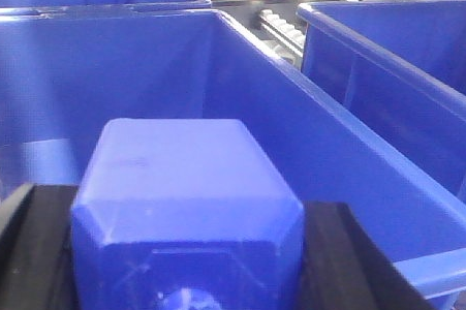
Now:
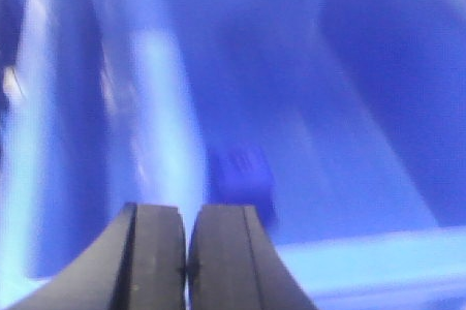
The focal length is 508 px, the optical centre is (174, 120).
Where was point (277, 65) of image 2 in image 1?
hidden
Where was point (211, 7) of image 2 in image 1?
[102, 111]
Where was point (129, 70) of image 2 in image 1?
[21, 176]
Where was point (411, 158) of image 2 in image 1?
hidden
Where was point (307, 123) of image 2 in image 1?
hidden
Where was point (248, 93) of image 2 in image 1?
hidden
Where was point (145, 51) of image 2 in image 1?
[37, 156]
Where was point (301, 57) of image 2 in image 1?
hidden
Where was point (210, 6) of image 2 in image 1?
[101, 110]
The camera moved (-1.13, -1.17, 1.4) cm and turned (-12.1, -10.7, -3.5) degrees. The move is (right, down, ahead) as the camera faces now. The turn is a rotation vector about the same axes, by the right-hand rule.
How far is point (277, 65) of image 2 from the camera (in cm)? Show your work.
Same point in image 1: hidden, so can't triangulate
Depth by eye ≈ 63.5 cm
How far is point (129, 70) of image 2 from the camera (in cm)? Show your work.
Same point in image 1: (21, 176)
Lens distortion: small
Corrected for the turn = (21, 176) rotated by (12.1, 10.7, 3.5) degrees = (120, 62)
Disparity in x = 120 - 129 = -9 px, too small to triangulate
Depth by eye ≈ 63.2 cm
